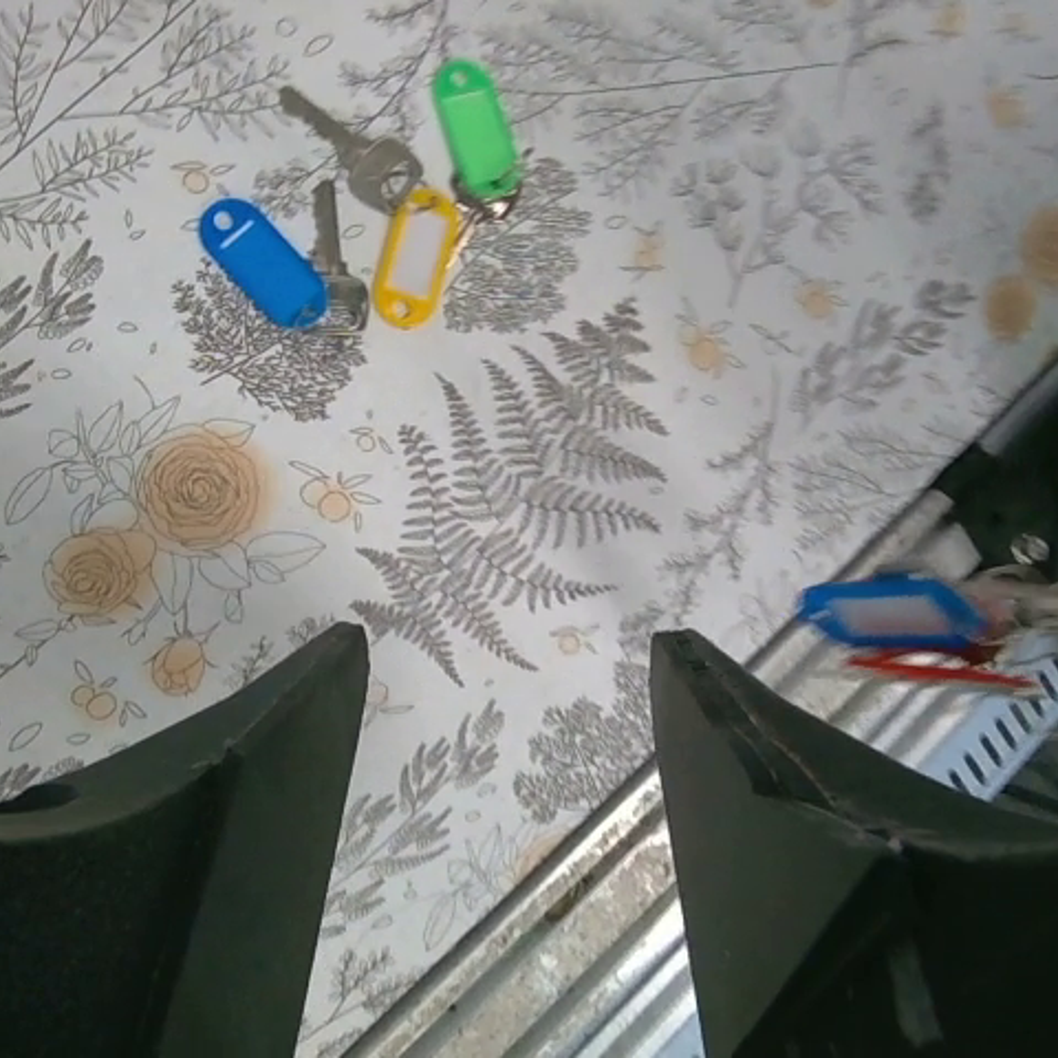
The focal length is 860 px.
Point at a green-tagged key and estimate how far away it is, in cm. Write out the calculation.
Pixel: (463, 89)
Edge pixels: (452, 60), (498, 196)
Apparent size = sqrt((498 - 452)^2 + (196 - 60)^2) = 144 px
Physical size ≈ 5.0 cm
Distance = focal length * physical size / apparent size = 860 * 5.0 / 144 = 29.9 cm
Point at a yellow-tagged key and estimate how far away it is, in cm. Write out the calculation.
Pixel: (424, 225)
Edge pixels: (397, 327), (434, 191)
Apparent size = sqrt((434 - 397)^2 + (327 - 191)^2) = 141 px
Physical size ≈ 4.9 cm
Distance = focal length * physical size / apparent size = 860 * 4.9 / 141 = 29.9 cm
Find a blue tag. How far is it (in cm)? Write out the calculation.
Pixel: (278, 276)
Edge pixels: (210, 206), (317, 320)
Apparent size = sqrt((317 - 210)^2 + (320 - 206)^2) = 156 px
Physical size ≈ 4.9 cm
Distance = focal length * physical size / apparent size = 860 * 4.9 / 156 = 27.0 cm
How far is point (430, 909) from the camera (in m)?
0.306
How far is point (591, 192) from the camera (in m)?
0.321
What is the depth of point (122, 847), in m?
0.060
